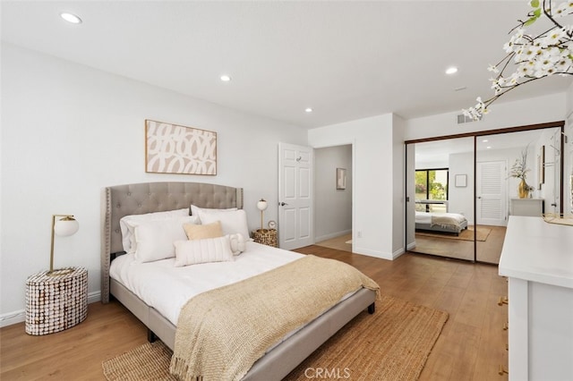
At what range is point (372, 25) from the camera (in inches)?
77.9

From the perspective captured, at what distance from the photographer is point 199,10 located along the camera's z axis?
1.82m

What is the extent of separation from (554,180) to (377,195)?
233cm

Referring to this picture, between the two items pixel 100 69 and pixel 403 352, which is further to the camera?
pixel 100 69

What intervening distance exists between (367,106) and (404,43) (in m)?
1.75

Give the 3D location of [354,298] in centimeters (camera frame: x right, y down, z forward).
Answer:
(59, 94, 218)

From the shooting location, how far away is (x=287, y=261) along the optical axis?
8.07 feet

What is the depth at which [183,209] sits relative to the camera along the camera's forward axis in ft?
10.6

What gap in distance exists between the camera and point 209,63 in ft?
8.43

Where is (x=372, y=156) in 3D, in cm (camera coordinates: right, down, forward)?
(155, -60, 449)

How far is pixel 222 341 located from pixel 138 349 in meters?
1.06

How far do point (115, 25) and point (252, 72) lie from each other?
1.27 metres

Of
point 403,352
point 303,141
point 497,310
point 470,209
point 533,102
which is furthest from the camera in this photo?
point 303,141

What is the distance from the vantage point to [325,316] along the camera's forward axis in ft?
6.11

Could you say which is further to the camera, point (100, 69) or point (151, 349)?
point (100, 69)

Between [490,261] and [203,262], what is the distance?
434 cm

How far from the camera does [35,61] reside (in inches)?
93.2

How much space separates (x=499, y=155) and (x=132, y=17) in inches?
199

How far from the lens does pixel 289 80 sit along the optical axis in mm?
3008

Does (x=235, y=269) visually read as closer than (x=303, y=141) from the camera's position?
Yes

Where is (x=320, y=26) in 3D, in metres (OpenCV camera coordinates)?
(0.27, -1.31, 1.99)

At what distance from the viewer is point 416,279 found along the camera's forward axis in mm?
3369

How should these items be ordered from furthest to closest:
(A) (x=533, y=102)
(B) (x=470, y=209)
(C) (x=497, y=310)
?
1. (B) (x=470, y=209)
2. (A) (x=533, y=102)
3. (C) (x=497, y=310)
